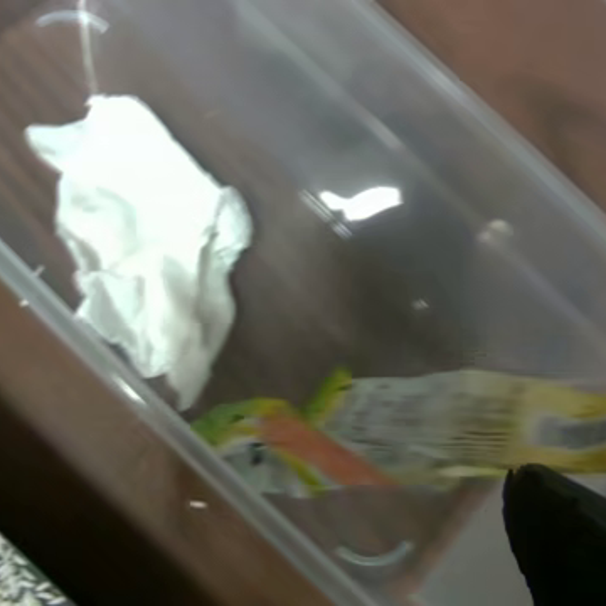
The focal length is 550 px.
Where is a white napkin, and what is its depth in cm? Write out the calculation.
Pixel: (152, 221)
Opposite edges: (27, 129), (230, 324)
Span in the image = sqrt((230 - 27)^2 + (324 - 129)^2) = 281 px
Actual span: about 12.1 cm
Depth = focal length * actual span / span in the image = 550 * 12.1 / 281 = 23.7 cm
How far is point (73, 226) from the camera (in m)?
0.222
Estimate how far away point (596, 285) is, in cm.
20.0
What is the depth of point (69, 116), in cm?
24.5
